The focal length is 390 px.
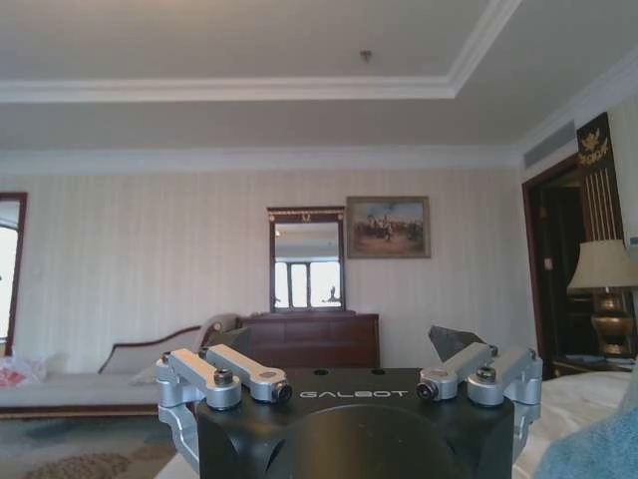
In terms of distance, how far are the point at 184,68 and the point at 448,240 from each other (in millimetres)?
2634

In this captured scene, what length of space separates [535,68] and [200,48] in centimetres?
215.6

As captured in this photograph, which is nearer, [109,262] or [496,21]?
[496,21]

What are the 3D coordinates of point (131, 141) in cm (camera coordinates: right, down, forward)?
(-162.7, -90.2, 340.5)

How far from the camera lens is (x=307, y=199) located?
3.699 meters

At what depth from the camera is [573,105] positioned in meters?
2.961

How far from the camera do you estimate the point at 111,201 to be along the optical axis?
3.606 m

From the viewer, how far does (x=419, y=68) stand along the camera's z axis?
271.9 centimetres

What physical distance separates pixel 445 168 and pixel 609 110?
1.391 meters

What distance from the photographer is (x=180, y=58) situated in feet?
8.226

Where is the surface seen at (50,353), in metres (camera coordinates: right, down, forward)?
(-2.288, 0.928, 3.341)

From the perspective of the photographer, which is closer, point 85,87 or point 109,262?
point 85,87

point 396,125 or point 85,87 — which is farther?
point 396,125

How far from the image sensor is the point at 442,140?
143.28 inches

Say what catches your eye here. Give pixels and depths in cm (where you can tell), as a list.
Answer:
- mirror [307,262]
- framed painting [390,227]: 368.9 cm

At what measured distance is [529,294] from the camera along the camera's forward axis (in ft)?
11.989

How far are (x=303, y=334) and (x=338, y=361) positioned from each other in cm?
34.4

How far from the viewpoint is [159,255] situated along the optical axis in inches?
140.06
